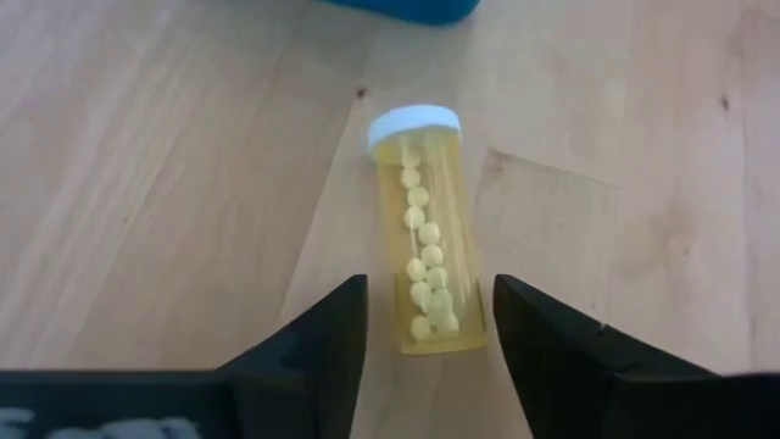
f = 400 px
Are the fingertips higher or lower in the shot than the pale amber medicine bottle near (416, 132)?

Lower.

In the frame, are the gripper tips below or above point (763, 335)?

Above.

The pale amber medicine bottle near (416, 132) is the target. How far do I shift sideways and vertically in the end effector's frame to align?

Left: 0.4 centimetres, up: 4.1 centimetres.

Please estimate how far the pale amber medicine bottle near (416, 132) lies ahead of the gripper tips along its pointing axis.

Approximately 1.3 centimetres.

